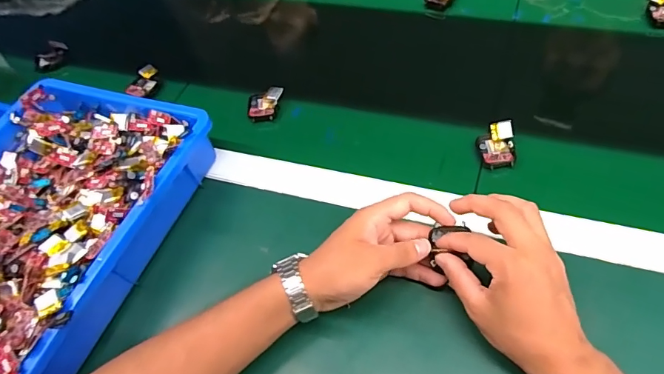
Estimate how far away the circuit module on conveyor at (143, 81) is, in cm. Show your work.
Opposite edges: (154, 66), (133, 96)
Real size: about 5.0 cm
Size in pixels = sqrt((154 - 133)^2 + (96 - 66)^2) = 37 px
Focal length: about 430 px
Distance from the camera = focal length * real size / size in pixels = 430 * 5.0 / 37 = 58.1 cm
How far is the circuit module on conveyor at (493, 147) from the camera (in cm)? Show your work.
Opposite edges: (496, 121), (496, 168)
Real size: about 5.1 cm
Size in pixels = 168 - 121 = 47 px
Distance from the camera = focal length * real size / size in pixels = 430 * 5.1 / 47 = 46.7 cm
